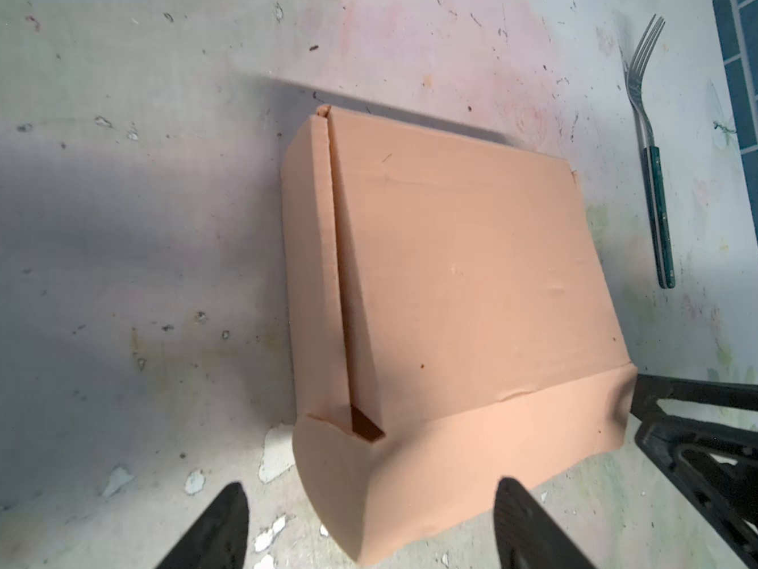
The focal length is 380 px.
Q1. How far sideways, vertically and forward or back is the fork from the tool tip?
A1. 25.4 cm right, 2.7 cm up and 28.4 cm forward

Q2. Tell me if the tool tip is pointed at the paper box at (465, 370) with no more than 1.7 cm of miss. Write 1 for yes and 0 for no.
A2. 0

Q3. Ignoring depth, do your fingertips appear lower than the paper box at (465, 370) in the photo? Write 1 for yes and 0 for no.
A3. 1

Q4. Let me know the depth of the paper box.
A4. Roughly 13.0 cm

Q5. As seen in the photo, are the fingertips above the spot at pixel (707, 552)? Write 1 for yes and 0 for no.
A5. 1

